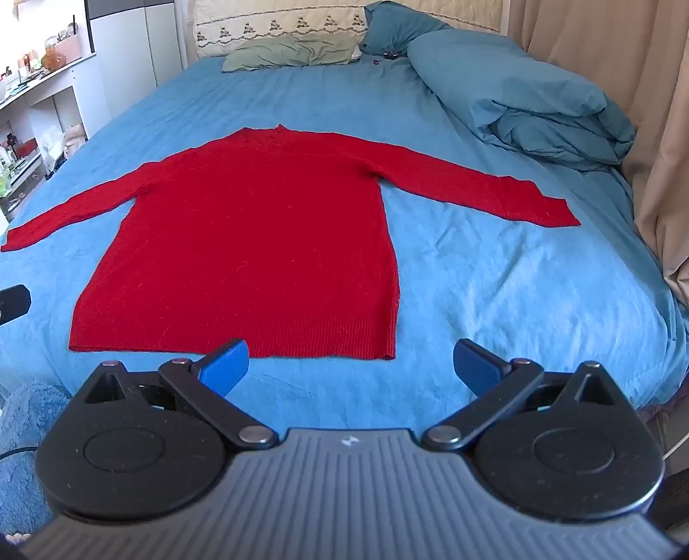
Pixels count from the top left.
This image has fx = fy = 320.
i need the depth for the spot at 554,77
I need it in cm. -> 51.5 cm
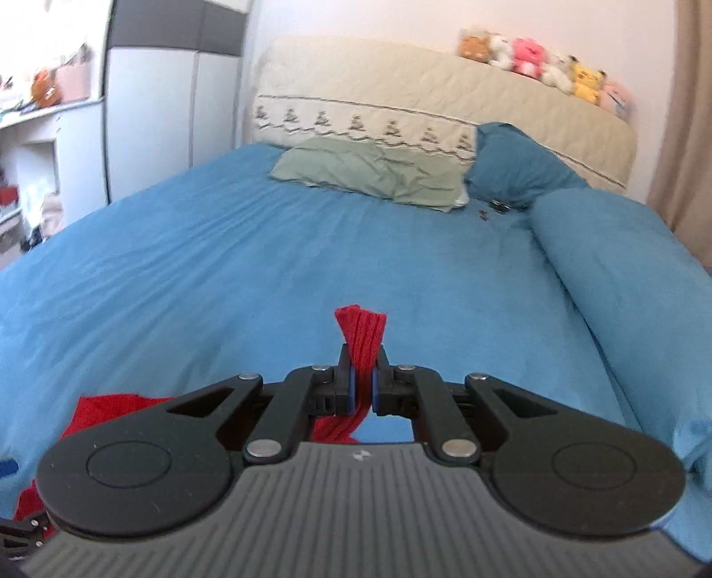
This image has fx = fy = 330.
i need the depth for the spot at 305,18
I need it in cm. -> 115.1 cm
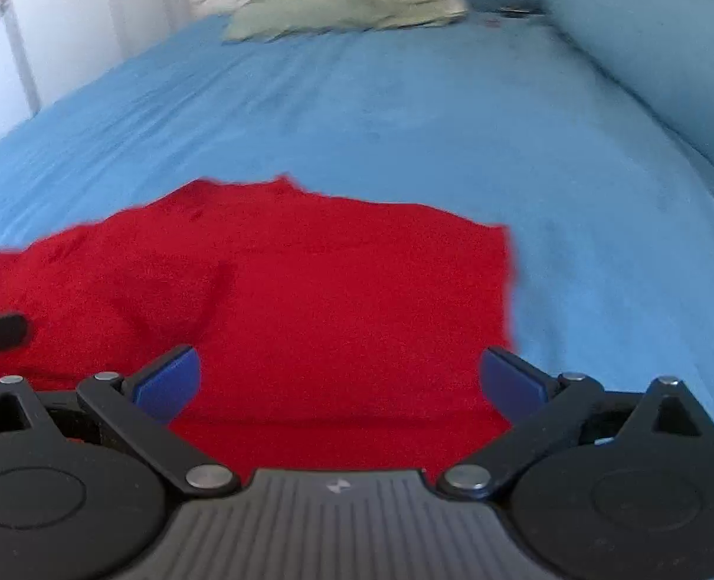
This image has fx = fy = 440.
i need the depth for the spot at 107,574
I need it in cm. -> 3.9 cm
